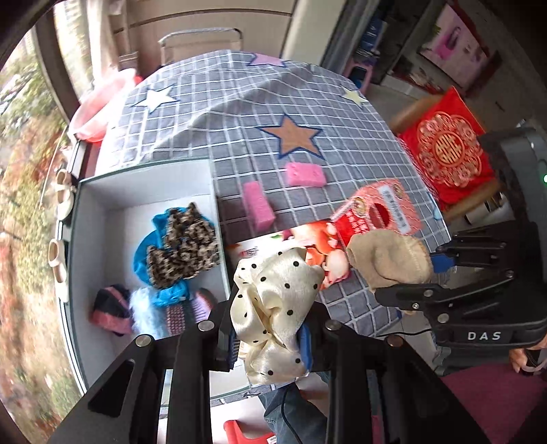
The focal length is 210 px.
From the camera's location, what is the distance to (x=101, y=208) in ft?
0.872

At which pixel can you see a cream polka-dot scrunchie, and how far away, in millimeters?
(274, 307), 80 millimeters

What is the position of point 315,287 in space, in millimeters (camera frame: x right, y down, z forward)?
(19, 22, 83)

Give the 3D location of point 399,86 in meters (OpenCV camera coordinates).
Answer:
(1.613, -1.802, 1.731)

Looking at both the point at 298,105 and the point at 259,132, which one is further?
the point at 298,105

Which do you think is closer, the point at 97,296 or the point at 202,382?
the point at 202,382

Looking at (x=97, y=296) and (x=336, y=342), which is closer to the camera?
(x=336, y=342)

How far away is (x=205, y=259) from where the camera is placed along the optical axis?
0.769 ft

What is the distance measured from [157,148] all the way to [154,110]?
0.155 m

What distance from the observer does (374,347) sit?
0.065m

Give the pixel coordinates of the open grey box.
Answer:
(85,239)

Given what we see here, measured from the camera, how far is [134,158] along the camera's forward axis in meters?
0.326

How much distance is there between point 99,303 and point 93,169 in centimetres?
82.0

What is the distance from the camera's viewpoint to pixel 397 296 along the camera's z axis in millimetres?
128

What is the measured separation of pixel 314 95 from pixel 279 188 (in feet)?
1.193

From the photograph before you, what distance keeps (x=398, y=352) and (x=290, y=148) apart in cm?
41.0

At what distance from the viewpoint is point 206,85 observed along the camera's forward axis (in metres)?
0.427

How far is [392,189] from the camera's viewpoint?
220mm

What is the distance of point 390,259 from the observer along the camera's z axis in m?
0.132
